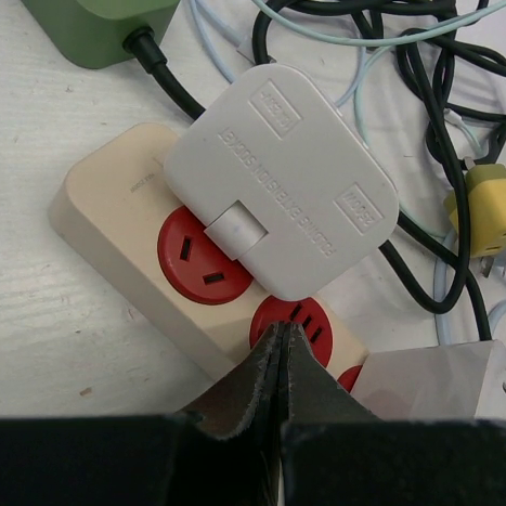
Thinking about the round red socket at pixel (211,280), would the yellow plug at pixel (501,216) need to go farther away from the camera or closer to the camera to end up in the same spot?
Closer.
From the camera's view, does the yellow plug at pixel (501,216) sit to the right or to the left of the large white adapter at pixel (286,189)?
Right.
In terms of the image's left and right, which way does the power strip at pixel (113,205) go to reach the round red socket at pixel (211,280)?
Right.
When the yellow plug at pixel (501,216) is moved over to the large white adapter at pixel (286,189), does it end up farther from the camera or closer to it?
Closer.
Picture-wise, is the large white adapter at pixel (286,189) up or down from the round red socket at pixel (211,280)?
Up.
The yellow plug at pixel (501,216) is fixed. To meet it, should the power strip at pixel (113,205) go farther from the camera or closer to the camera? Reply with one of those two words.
Farther.
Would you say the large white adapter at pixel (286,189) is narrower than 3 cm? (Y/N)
N.
